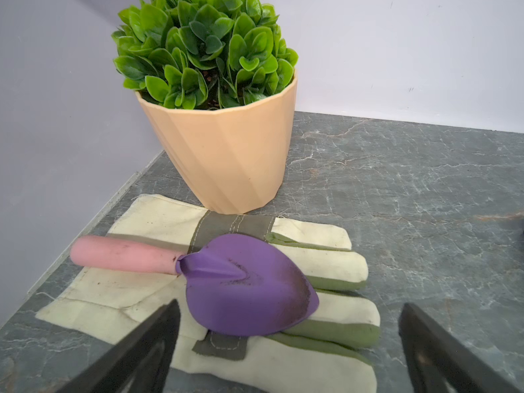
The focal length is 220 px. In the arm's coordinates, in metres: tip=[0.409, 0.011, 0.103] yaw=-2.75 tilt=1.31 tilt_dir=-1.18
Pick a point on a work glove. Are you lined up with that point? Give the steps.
Work glove: pixel (305, 358)
Where the gripper would land if it went straight down: (281, 371)
Offset right in the image ≈ 0.016 m
Offset up in the image ≈ 0.007 m
Image right, in the arm's axes = (cos(yaw), sin(yaw)) = (cos(-2.75), sin(-2.75)) = (-0.924, -0.382)
Image up, in the arm's axes = (-sin(yaw), cos(yaw)) = (0.382, -0.924)
Move = offset right * image right + offset up * image up = 0.016 * (-0.924, -0.382) + 0.007 * (0.382, -0.924) = (-0.012, -0.013) m
New position = tip + move = (0.409, 0.011) + (-0.012, -0.013) = (0.397, -0.002) m
Length of the move = sqrt((-0.012)^2 + (-0.013)^2) = 0.018 m
Lined up (within 0.02 m)? 0.018 < 0.02, so yes
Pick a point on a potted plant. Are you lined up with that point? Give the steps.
Potted plant: pixel (205, 61)
Where the gripper would land if it went straight down: (281, 371)
Offset right in the image ≈ -0.055 m
Offset up in the image ≈ 0.145 m
Image right, in the arm's axes = (cos(yaw), sin(yaw)) = (cos(-2.75), sin(-2.75)) = (-0.924, -0.382)
Image up, in the arm's axes = (-sin(yaw), cos(yaw)) = (0.382, -0.924)
Move = offset right * image right + offset up * image up = -0.055 * (-0.924, -0.382) + 0.145 * (0.382, -0.924) = (0.106, -0.113) m
New position = tip + move = (0.409, 0.011) + (0.106, -0.113) = (0.515, -0.102) m
Length of the move = sqrt(0.106^2 + (-0.113)^2) = 0.155 m
Lined up (within 0.02 m)? 0.155 >= 0.02, so no
